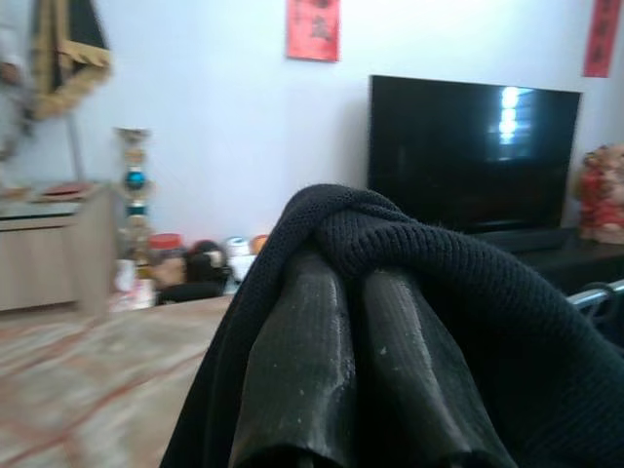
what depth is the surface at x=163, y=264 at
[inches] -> 44.4
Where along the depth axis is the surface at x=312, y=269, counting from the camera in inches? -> 3.0
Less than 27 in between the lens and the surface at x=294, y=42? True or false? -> False
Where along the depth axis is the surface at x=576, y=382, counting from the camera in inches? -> 2.9
